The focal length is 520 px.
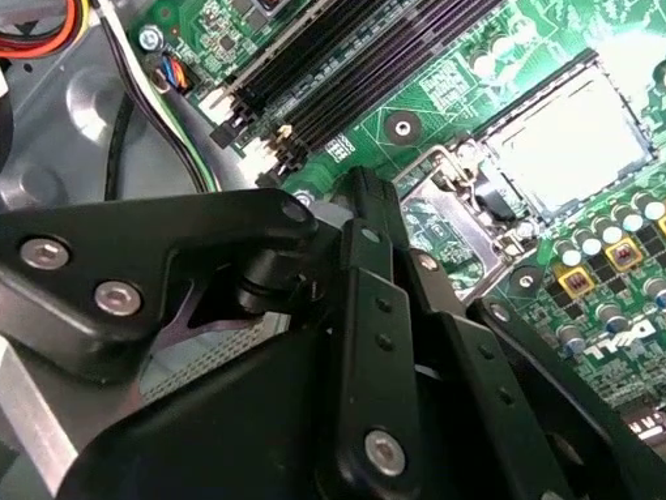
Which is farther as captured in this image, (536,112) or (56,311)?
(536,112)

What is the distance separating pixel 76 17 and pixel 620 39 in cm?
15.7

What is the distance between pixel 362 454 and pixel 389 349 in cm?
2.4

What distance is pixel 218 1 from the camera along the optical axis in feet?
0.508

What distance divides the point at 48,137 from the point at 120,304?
152 mm

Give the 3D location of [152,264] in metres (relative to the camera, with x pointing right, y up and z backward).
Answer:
(-0.029, -0.002, -0.083)

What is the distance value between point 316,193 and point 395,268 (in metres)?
0.070

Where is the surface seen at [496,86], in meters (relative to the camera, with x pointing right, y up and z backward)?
(0.051, 0.051, -0.161)

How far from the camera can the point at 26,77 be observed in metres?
0.177

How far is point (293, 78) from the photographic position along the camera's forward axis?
159 mm

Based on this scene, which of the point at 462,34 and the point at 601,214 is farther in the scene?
the point at 601,214

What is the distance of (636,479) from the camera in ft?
0.277

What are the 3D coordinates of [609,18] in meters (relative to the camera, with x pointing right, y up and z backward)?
(0.081, 0.068, -0.148)

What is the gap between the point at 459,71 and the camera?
16.0cm

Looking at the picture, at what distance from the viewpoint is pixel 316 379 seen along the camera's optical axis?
0.265 ft

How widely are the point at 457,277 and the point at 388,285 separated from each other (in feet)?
0.338

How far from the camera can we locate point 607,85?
15.5cm

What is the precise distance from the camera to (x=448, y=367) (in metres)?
0.093

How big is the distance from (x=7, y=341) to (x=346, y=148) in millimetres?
124

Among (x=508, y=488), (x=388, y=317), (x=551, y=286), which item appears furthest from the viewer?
(x=551, y=286)

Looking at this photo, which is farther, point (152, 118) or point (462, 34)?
point (152, 118)

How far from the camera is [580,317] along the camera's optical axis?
7.94 inches

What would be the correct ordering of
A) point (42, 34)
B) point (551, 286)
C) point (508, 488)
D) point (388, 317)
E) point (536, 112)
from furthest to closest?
point (551, 286), point (536, 112), point (42, 34), point (388, 317), point (508, 488)
